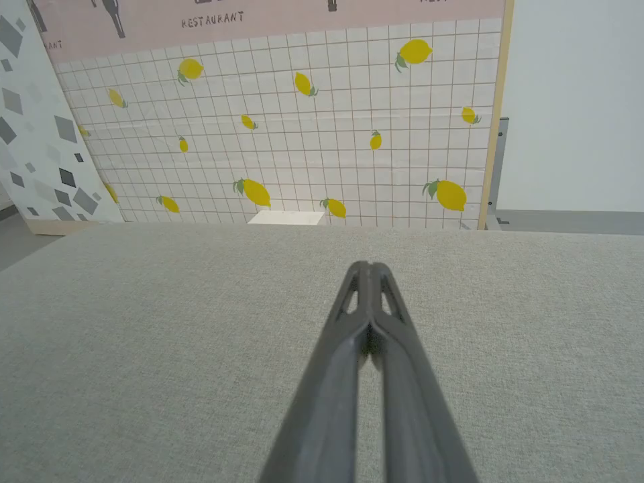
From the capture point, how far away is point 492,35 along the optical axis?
0.670 metres

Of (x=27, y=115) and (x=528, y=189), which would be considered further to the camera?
(x=27, y=115)

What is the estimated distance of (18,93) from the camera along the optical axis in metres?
1.117

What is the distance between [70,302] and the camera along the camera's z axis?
37.7cm

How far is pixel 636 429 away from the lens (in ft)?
0.564

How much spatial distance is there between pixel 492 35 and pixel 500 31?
1.9cm

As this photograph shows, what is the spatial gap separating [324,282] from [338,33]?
0.677 m

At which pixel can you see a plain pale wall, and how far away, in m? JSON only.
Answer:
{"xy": [631, 101], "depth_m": 0.767}

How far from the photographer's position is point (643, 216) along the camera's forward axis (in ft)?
2.965

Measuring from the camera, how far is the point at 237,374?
0.841 feet

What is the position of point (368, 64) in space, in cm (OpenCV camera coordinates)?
(11.1, -42.0, 77.6)

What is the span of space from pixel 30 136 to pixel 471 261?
149.2cm

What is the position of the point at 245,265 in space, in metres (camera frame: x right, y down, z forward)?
(-0.086, 0.028, 0.392)

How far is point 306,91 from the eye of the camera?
0.853 m

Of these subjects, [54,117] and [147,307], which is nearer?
[147,307]

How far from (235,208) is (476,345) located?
3.202 feet

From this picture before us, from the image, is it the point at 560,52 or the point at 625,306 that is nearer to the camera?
the point at 625,306

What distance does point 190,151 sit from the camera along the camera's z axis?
3.444 feet
